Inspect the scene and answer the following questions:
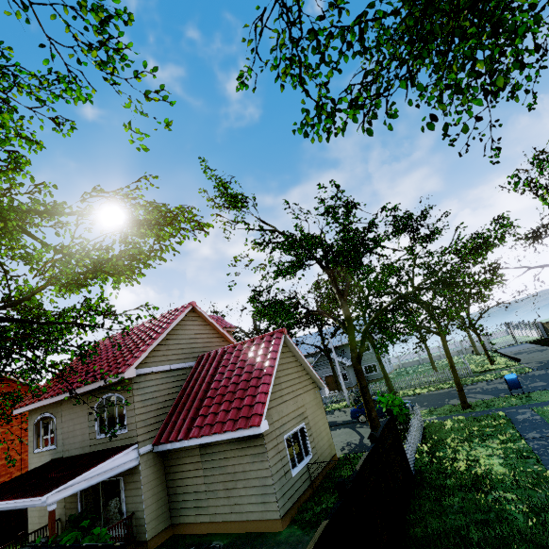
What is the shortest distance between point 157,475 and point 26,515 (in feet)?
36.3

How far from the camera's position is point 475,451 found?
11.7 m

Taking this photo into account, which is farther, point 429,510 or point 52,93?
point 52,93

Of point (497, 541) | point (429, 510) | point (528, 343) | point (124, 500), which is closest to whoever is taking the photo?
point (497, 541)

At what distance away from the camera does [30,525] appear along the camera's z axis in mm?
14327

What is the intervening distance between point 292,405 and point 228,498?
4.04 metres

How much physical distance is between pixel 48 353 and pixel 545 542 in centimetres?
1228

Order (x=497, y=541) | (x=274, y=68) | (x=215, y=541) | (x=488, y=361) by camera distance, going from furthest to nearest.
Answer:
(x=488, y=361) > (x=215, y=541) > (x=497, y=541) > (x=274, y=68)

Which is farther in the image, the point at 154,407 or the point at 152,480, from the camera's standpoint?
the point at 154,407

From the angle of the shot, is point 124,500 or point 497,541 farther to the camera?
point 124,500

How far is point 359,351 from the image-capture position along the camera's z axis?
14231mm

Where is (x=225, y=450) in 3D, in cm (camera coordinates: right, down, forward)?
(-178, 653, 1120)

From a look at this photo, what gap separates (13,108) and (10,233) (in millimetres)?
9155

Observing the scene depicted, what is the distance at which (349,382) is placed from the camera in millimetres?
40946

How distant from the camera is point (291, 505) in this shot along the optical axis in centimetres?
1053

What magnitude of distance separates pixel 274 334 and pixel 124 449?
23.8 feet

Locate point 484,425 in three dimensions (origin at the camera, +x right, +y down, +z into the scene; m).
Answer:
(10.14, 7.32, 14.14)

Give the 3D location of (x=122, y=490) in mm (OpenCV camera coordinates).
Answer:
(-5883, 8413, 11872)

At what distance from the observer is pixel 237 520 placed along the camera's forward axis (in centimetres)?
1053

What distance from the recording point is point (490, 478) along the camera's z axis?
945 centimetres

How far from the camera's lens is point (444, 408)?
767 inches

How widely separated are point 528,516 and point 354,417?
15.5 m

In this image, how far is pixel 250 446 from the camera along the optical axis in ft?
35.2
